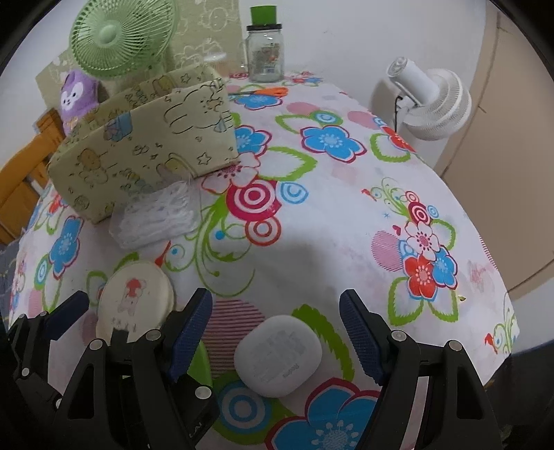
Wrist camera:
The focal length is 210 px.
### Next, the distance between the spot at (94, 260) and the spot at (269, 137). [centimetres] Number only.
24.9

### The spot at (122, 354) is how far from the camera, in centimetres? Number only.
6.0

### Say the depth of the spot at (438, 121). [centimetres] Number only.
39.8

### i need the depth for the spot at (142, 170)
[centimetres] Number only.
16.5

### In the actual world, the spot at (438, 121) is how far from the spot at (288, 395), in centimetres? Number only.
68.1

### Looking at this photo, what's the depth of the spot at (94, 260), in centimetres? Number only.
16.3

